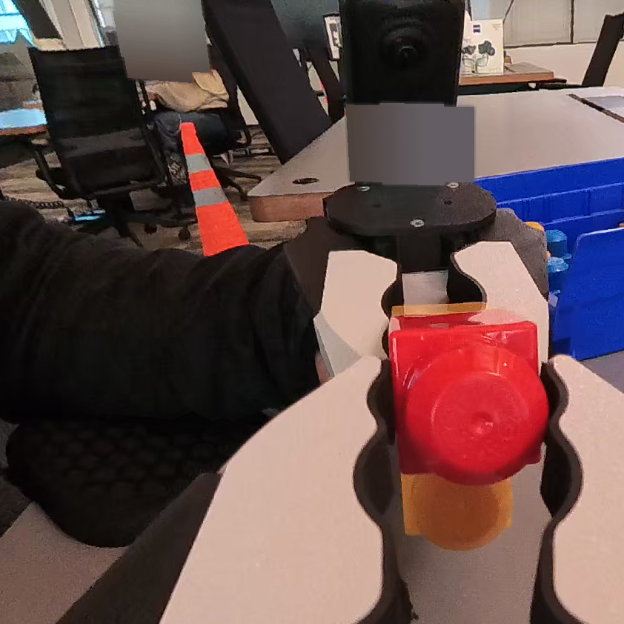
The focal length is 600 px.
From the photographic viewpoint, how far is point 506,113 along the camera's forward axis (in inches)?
53.40

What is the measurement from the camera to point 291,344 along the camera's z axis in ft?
1.145

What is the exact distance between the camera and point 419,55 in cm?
23.8

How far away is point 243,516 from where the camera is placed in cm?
8.7

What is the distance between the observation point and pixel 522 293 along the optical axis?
20.4cm
